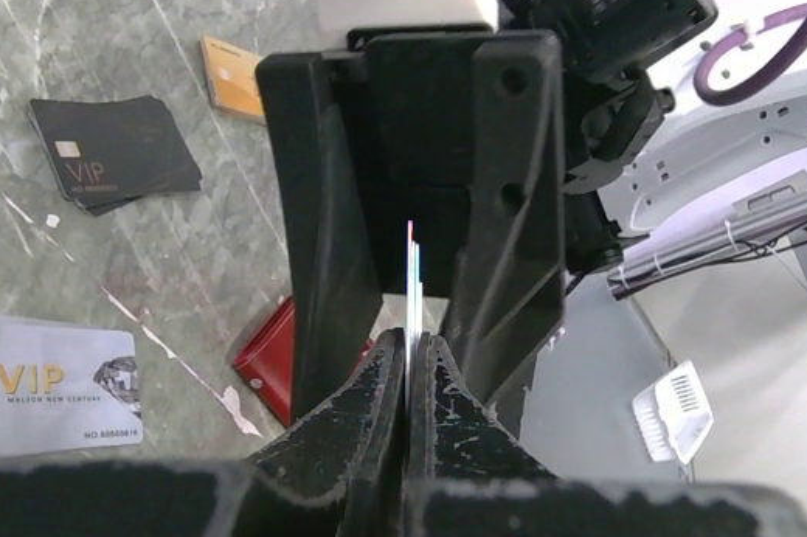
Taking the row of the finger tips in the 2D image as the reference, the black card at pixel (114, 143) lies above it.
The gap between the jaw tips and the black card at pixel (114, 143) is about 282 millimetres.
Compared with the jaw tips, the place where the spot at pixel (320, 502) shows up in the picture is lower.
